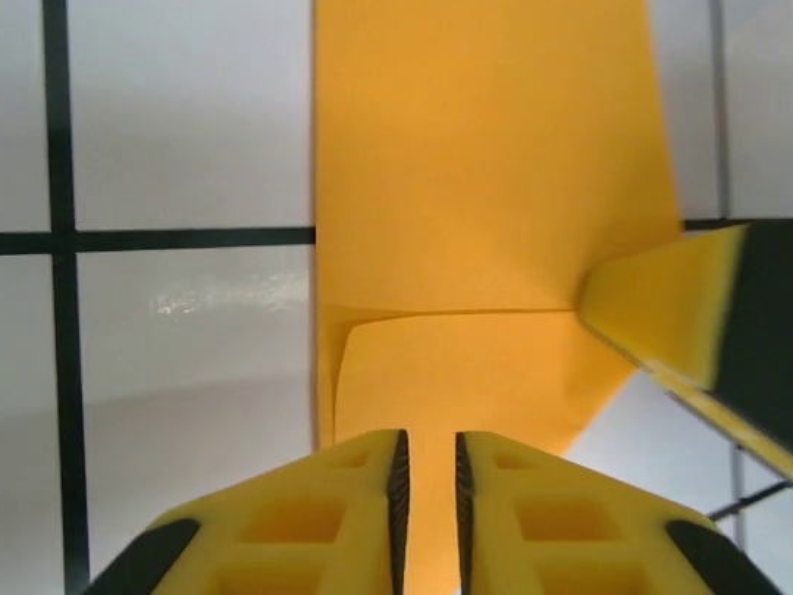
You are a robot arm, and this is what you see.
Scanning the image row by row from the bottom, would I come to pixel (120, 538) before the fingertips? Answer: yes
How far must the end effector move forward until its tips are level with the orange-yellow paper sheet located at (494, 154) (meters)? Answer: around 0.077 m
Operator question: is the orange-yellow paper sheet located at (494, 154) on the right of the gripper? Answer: yes
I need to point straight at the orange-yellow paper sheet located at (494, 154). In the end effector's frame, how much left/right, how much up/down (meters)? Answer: 0.016 m right, 0.026 m up
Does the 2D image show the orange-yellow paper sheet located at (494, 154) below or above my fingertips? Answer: above
